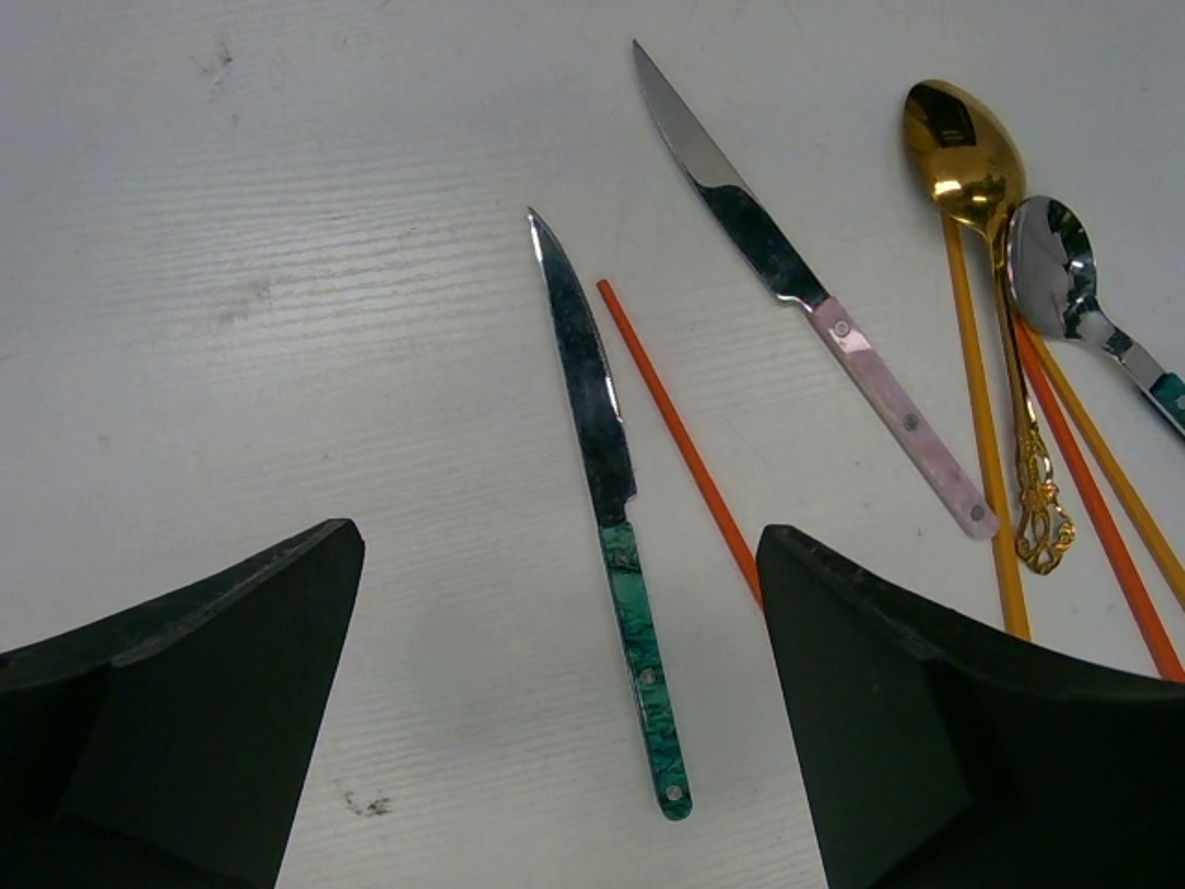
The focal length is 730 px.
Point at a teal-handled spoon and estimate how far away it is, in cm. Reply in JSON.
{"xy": [1060, 260], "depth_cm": 26.4}
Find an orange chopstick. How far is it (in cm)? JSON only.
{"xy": [676, 436], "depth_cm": 27.3}
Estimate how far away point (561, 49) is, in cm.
26.6
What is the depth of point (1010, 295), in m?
0.278
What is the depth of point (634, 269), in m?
0.271
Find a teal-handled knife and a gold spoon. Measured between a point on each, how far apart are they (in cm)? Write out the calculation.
Teal-handled knife: pixel (621, 558), depth: about 26.8 cm
Gold spoon: pixel (963, 139), depth: about 27.3 cm
Difference in the image plane: about 20.6 cm
Depth difference = 27.3 - 26.8 = 0.5 cm
Distance = sqrt(difference in the image plane^2 + depth difference^2) = sqrt(20.6^2 + 0.5^2) = 20.6 cm
